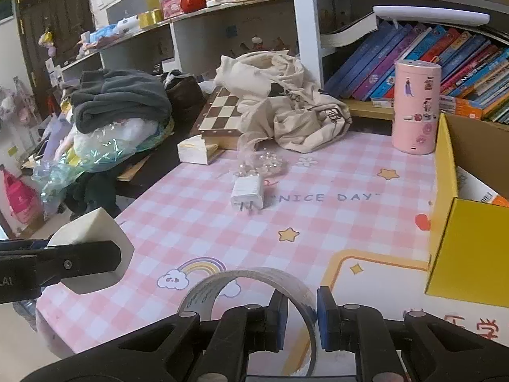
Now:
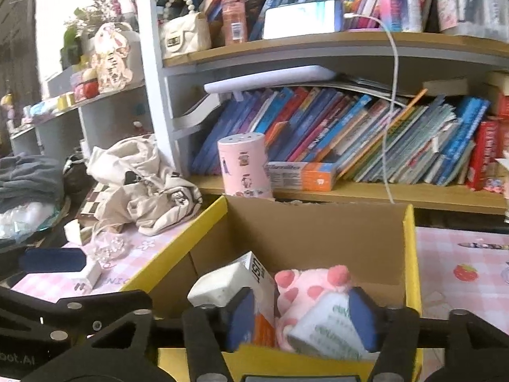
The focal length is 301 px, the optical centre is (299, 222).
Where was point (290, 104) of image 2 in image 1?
[442, 42]
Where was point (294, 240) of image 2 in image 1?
[498, 161]
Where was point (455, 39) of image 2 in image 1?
out of view
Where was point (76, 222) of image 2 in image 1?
[199, 138]
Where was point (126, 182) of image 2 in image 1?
[271, 94]
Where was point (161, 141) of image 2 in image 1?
[306, 56]
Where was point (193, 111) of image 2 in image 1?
[343, 31]
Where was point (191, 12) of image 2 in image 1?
out of view
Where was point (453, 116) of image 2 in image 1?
out of view
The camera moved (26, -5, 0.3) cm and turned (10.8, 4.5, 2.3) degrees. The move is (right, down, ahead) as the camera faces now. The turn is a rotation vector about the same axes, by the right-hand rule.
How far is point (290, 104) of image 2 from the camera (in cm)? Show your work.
Same point in image 1: (442, 42)
Lens distortion: too large to triangulate
Estimated depth ≈ 56.8 cm
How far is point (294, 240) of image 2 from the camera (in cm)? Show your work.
Same point in image 1: (498, 161)
Lens distortion: too large to triangulate
Estimated depth ≈ 38.2 cm
